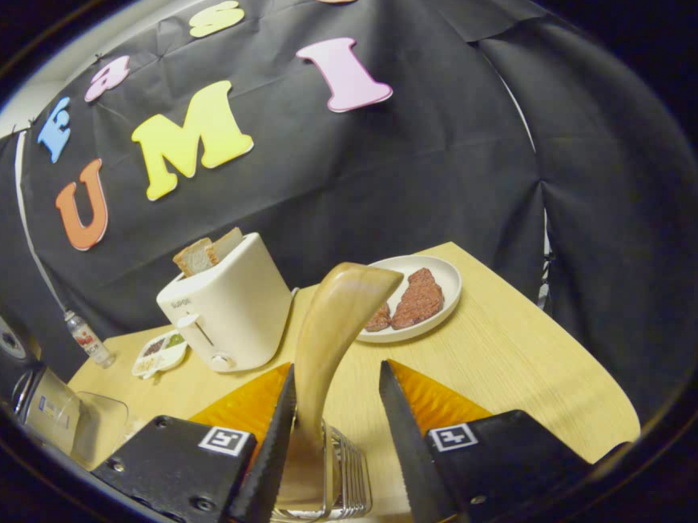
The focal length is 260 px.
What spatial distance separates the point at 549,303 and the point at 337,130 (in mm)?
956

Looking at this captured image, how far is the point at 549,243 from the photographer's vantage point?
2.132ft

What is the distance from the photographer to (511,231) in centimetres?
63.8

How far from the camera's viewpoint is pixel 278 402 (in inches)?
3.66

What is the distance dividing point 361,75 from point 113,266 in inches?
37.62

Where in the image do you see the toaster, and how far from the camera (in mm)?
[228,304], 279 mm

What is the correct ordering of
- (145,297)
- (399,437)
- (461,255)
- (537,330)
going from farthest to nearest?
(145,297)
(461,255)
(537,330)
(399,437)

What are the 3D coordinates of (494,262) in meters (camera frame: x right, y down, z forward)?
(0.434, 0.001, 0.681)

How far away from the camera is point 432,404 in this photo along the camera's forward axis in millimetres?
90

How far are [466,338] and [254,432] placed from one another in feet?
0.828

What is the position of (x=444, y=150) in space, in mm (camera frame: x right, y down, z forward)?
(243, -315, 559)

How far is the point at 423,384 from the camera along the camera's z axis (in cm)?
10.9

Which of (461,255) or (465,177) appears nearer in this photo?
(461,255)

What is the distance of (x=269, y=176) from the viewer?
56.1 cm

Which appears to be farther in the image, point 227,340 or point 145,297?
point 145,297

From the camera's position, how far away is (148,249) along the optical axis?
57.7 centimetres

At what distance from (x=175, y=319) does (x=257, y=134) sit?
509 mm

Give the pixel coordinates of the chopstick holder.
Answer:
(328, 476)

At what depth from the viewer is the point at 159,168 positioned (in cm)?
52.1
